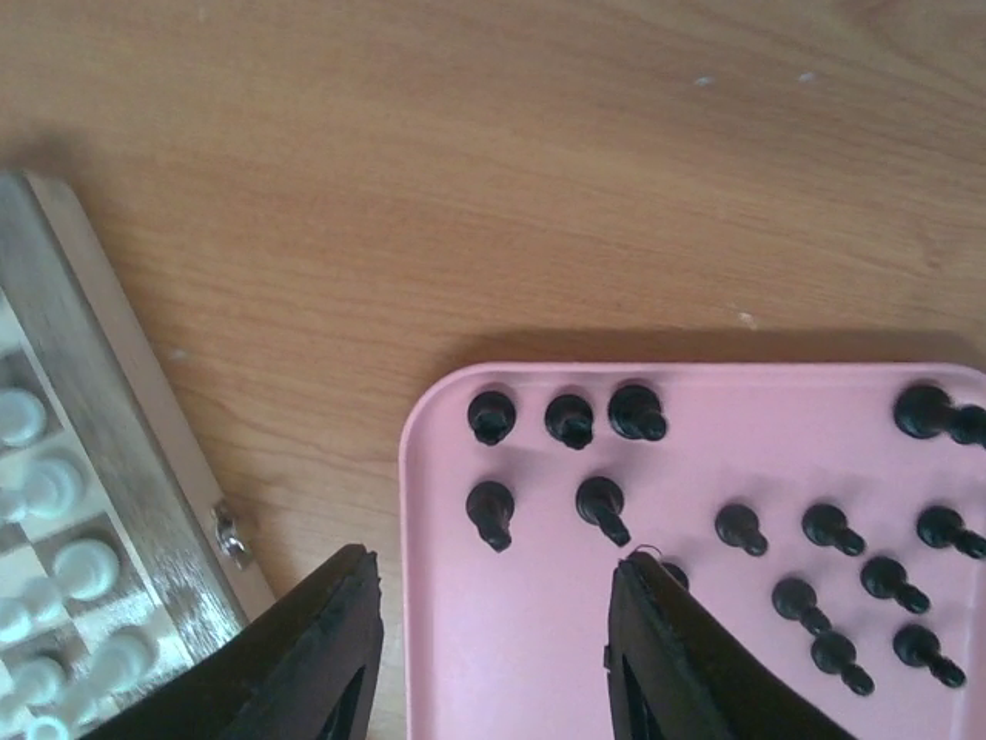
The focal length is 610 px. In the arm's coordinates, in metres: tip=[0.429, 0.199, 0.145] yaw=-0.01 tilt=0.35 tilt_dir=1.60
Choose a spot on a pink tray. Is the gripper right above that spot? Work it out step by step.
Pink tray: at (504, 628)
Spot straight below the gripper: (507, 432)
Gap right in the picture ≈ 0.000 m
Gap up in the picture ≈ -0.078 m
Picture right, in the arm's axes = (cos(yaw), sin(yaw)) = (cos(-0.01), sin(-0.01)) = (1.000, -0.010)
Picture up, in the arm's axes = (-sin(yaw), cos(yaw)) = (0.010, 1.000)
Move = gap right × picture right + gap up × picture up = 0.000 × (1.000, -0.010) + (-0.078) × (0.010, 1.000) = (-0.001, -0.078) m
New position = tip + move = (0.429, 0.199) + (-0.001, -0.078) = (0.428, 0.121) m
Length of the move = √((-0.001)² + (-0.078)²) = 0.078 m
Lined up (within 0.02 m)? 0.078 ≥ 0.02, so no
